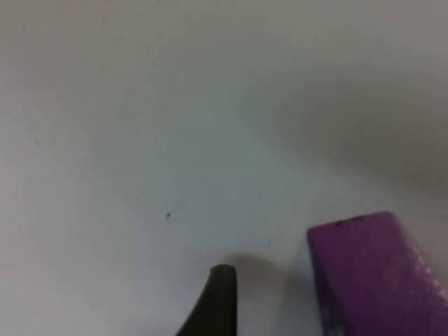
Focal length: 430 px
Operator: camera to point (312, 183) distance pls
Roughly is fine. Tell me briefly.
Robot: 13 cm.
Operator: Let me know the depth of point (440, 121). Roughly is fine. Tell me briefly.
Robot: I'd estimate 14 cm.
Operator: Camera distance of point (66, 39)? Roughly is fine. Tell me briefly.
Robot: Point (66, 39) sits about 12 cm away.
Operator: Tell me the distance between the camera and point (321, 270). Roughly is fine. Tell me briefly.
Robot: I'd estimate 13 cm.
Operator: Checking: how far is point (434, 73) from my camera right now? Roughly is fine. Tell me briefly.
Robot: Around 14 cm.
Operator: Can you tell how far point (212, 23) is from the camera? Roughly is fine. Tell me briefly.
Robot: Approximately 13 cm.
Operator: Is point (94, 137) less than 5 cm out from the lens?
Robot: No
